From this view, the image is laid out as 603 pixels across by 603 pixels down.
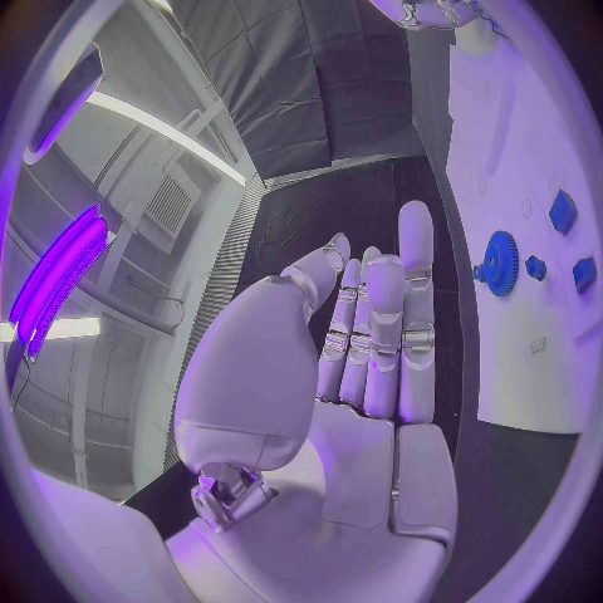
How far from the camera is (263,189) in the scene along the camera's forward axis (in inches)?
56.15

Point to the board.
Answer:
[503, 140]

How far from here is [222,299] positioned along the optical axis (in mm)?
1169

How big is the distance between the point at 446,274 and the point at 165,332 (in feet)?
7.102

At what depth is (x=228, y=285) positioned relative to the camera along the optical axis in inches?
46.72

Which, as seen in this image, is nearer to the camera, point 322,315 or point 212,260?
point 322,315

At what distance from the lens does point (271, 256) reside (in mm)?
1075

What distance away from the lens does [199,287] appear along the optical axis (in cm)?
137.1

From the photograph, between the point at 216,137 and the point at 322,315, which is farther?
the point at 216,137

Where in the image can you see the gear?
(503, 264)

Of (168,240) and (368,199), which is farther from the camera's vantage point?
(168,240)

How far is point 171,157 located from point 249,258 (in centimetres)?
140.1

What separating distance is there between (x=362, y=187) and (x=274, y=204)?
0.681 metres

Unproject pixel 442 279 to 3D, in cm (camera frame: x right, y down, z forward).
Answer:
(62.0, -8.2, 61.8)

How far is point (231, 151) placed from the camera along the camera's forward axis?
7.245 ft

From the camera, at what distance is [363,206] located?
35.27 inches

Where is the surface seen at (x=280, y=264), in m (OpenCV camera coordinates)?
(-0.145, -0.184, 1.017)

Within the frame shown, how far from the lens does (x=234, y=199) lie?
1.596 m

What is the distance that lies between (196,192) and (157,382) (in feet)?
5.715
